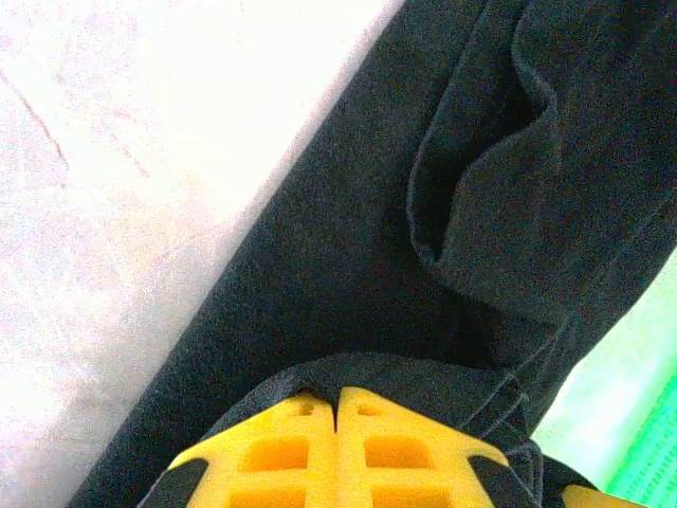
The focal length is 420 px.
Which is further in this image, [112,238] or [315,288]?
[315,288]

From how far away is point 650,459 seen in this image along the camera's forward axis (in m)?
0.455

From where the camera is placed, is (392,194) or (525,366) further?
(525,366)

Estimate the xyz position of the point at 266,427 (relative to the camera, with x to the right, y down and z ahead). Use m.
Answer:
(-0.012, 0.030, 0.072)

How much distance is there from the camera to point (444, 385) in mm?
130

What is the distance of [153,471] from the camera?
0.437 feet

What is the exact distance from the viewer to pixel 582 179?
197mm

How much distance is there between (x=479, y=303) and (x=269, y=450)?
0.132 meters

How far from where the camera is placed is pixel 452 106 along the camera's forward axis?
0.138 meters

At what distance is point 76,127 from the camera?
0.092 meters

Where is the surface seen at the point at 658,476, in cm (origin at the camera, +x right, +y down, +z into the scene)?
(36.1, 24.5, 45.7)

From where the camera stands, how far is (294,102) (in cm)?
11.5

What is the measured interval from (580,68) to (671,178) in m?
0.100

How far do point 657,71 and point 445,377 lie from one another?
0.175 meters

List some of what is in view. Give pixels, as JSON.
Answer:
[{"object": "black cloth", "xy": [350, 370]}]

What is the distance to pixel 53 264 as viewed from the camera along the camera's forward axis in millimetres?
100

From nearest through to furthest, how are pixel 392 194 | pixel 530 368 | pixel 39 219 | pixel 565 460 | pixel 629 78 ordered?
pixel 39 219
pixel 392 194
pixel 629 78
pixel 530 368
pixel 565 460
